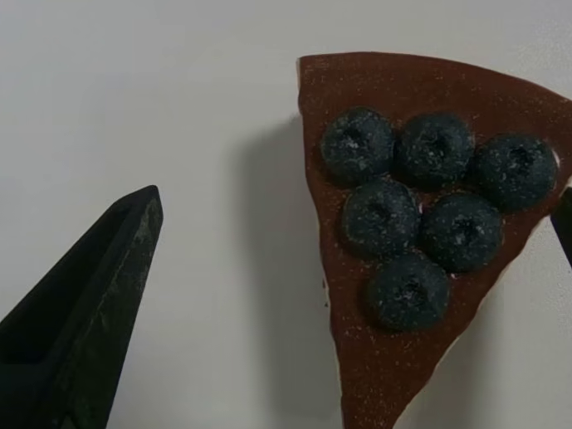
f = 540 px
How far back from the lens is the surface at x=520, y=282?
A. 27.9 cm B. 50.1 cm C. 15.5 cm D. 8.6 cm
C
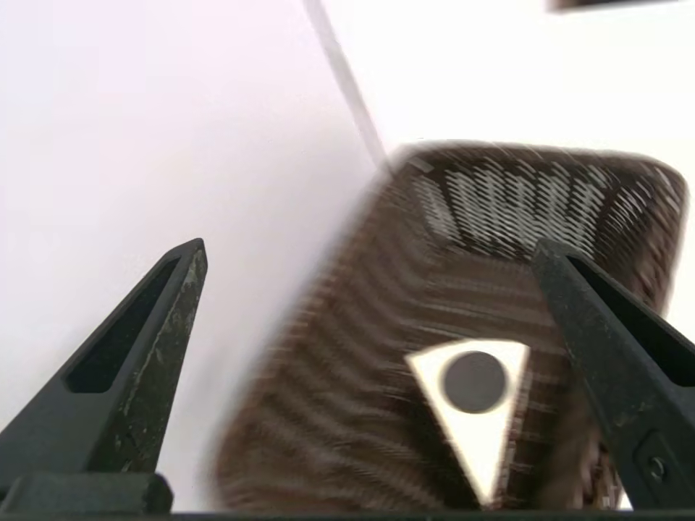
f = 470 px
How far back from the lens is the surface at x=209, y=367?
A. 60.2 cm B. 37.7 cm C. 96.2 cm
B
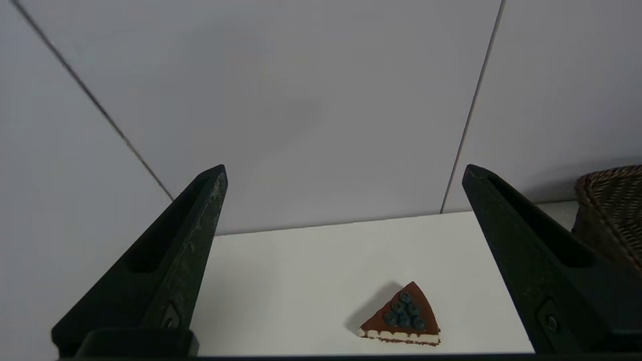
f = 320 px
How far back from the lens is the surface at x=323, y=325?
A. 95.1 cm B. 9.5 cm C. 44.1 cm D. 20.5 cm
C
